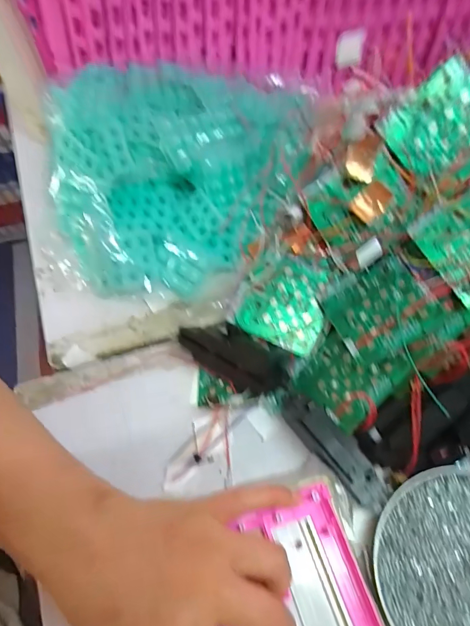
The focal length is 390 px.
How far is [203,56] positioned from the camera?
0.456m

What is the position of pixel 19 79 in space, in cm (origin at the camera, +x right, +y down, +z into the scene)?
(-20.0, -21.3, 41.1)

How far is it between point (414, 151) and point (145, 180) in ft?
0.756

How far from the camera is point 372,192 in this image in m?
0.302

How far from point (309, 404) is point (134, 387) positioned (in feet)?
0.496

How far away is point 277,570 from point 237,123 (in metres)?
0.390

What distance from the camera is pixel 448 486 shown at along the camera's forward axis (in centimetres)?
27.0

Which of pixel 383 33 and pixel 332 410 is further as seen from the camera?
pixel 383 33

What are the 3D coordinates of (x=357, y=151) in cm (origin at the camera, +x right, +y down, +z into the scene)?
(9.1, -11.6, 29.9)

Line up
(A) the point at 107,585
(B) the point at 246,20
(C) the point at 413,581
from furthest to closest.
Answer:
1. (B) the point at 246,20
2. (C) the point at 413,581
3. (A) the point at 107,585

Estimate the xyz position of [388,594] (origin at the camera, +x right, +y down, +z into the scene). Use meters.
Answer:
(0.109, 0.201, 0.245)

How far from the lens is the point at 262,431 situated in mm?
312

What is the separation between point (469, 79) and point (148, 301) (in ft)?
0.997

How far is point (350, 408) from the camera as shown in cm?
28.0

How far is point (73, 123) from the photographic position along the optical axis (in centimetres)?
39.2

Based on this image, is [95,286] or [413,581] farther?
[95,286]

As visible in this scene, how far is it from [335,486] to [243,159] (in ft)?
1.037

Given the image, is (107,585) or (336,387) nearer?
(107,585)

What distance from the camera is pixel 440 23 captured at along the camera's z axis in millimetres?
431

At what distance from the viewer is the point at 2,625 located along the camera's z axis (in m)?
0.298

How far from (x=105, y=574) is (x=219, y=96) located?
403 mm

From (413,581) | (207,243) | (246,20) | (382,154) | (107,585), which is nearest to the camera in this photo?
(107,585)

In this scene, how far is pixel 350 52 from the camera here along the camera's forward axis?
320 millimetres
